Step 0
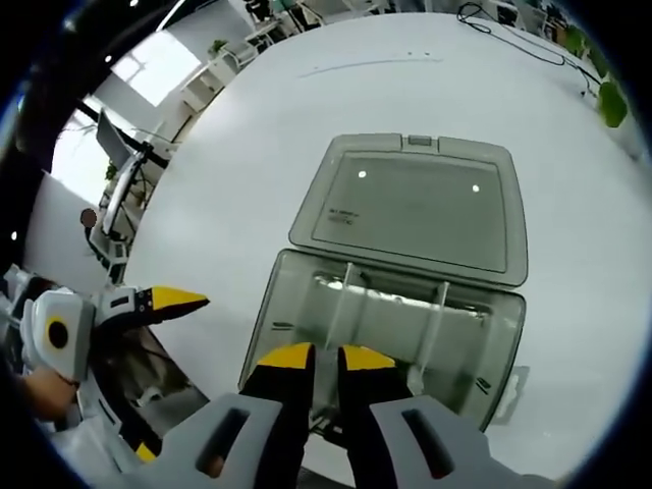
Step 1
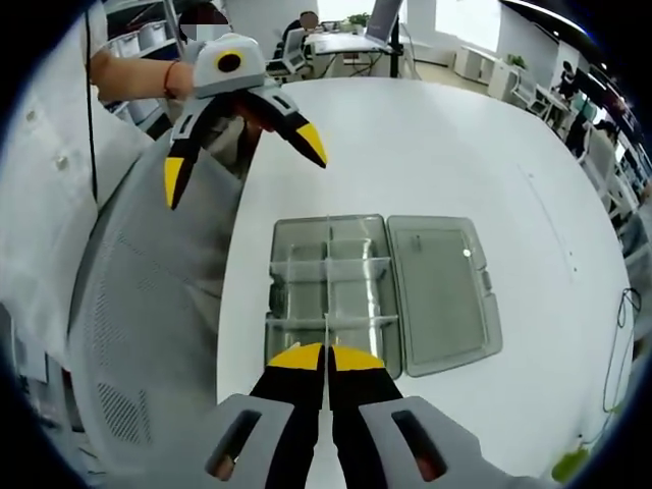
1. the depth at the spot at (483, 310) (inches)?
about 7.1 in
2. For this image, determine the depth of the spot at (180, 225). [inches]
about 9.2 in
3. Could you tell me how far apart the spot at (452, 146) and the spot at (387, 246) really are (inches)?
about 12.0 in
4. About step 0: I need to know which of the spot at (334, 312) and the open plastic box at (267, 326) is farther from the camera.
the spot at (334, 312)
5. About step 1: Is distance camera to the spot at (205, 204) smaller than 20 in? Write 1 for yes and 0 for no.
1
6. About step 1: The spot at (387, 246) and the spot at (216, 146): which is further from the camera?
the spot at (216, 146)
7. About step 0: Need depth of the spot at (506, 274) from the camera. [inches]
about 3.8 in
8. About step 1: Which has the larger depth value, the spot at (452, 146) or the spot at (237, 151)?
the spot at (237, 151)
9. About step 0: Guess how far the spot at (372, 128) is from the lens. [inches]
about 8.5 in
